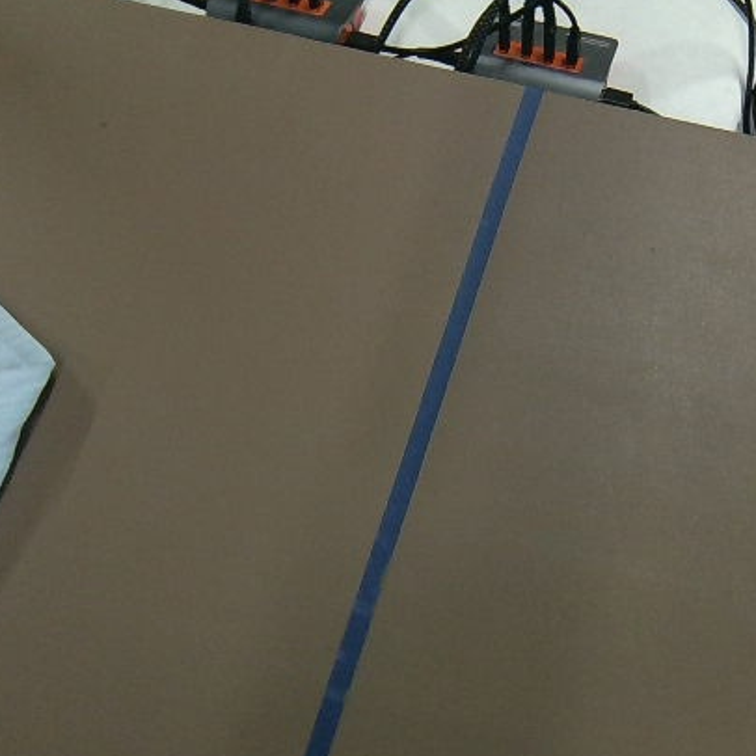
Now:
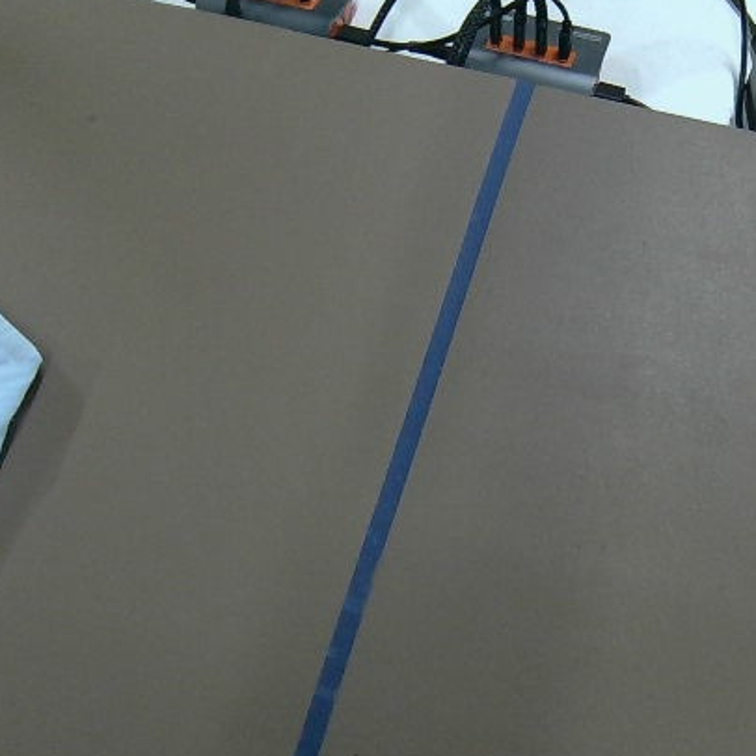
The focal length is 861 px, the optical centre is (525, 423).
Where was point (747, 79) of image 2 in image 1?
[754, 84]
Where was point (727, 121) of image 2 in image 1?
[733, 127]
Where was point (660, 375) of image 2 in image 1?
[667, 380]
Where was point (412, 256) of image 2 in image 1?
[421, 261]
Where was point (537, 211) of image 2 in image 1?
[545, 216]
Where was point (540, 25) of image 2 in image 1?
[548, 30]
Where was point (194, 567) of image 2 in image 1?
[205, 569]
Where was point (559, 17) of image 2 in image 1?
[567, 23]
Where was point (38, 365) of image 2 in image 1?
[50, 370]
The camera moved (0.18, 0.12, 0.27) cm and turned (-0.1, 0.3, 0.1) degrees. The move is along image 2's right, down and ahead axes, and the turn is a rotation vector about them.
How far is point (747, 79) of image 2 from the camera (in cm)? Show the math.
Match in image 1: (754, 84)
Lens distortion: small
Without the rotation = (754, 84) rotated by (0.1, -0.3, -0.1) degrees = (749, 82)
Disparity in y = 82 - 79 = 3 px, too small to triangulate
Depth: about 57.8 cm
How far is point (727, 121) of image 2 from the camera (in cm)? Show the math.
Match in image 1: (733, 127)
Lens distortion: small
Without the rotation = (733, 127) rotated by (0.1, -0.3, -0.1) degrees = (728, 125)
Disparity in y = 125 - 121 = 4 px, too small to triangulate
Depth: about 56.7 cm
